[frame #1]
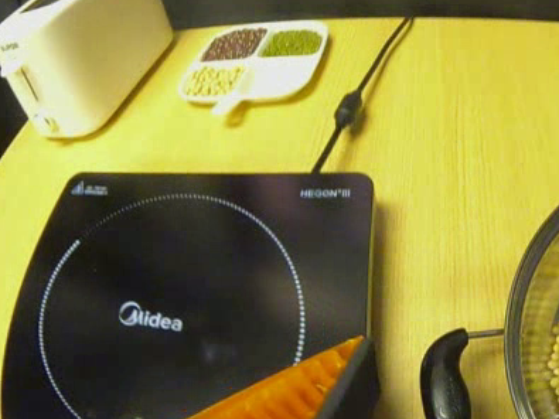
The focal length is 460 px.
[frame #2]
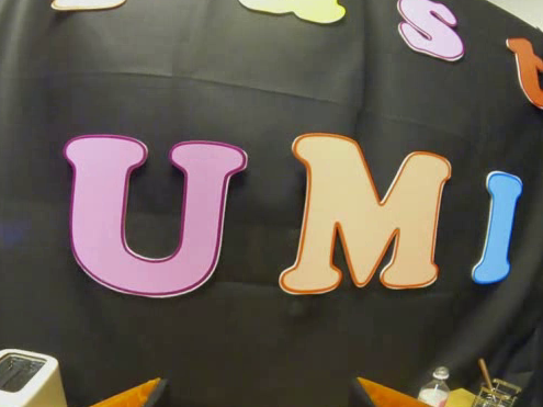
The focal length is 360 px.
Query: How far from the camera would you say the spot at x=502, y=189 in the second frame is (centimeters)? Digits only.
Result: 70.3
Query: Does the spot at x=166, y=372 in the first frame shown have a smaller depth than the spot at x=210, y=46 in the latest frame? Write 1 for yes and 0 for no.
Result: 1
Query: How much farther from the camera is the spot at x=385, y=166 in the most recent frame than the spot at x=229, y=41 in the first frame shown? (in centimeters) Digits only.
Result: 9.8
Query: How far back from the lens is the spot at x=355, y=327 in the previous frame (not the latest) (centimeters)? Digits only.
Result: 23.1
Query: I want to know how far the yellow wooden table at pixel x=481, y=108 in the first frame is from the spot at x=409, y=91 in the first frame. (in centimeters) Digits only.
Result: 7.5
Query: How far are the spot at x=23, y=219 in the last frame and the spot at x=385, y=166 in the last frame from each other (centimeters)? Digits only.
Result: 66.4
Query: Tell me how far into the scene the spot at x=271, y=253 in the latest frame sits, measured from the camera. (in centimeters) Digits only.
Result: 58.5
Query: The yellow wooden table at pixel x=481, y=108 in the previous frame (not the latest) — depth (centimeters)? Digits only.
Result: 36.9
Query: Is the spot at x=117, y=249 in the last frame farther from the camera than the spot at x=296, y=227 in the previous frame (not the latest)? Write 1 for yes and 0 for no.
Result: 1
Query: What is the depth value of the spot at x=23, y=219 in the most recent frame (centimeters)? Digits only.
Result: 49.7
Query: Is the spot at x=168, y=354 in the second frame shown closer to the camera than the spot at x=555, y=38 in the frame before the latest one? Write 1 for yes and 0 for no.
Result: 0
